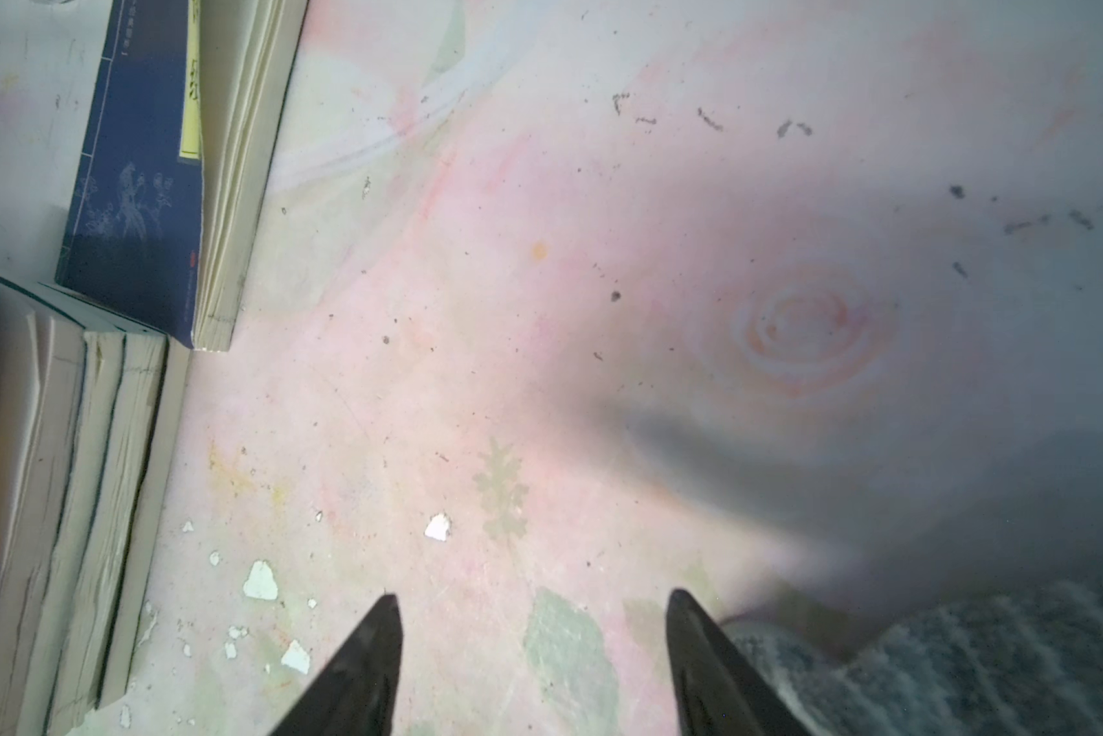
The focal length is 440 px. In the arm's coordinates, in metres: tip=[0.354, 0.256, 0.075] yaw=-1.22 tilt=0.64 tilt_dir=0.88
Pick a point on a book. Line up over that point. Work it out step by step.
Book: at (195, 70)
Spot straight below the gripper: (579, 524)
Error right in the image ≈ -0.171 m
Error up in the image ≈ 0.178 m
Image right, in the arm's axes = (cos(yaw), sin(yaw)) = (cos(-1.22), sin(-1.22)) = (0.344, -0.939)
Image up, in the arm's axes = (-sin(yaw), cos(yaw)) = (0.939, 0.344)
Move = error right * image right + error up * image up = -0.171 * (0.344, -0.939) + 0.178 * (0.939, 0.344) = (0.108, 0.222) m
Goal = tip + move = (0.354, 0.256) + (0.108, 0.222) = (0.462, 0.478) m
Length of the move = sqrt(0.108^2 + 0.222^2) = 0.247 m
Lined up before moving (within 0.02 m)? 0.247 >= 0.02, so no
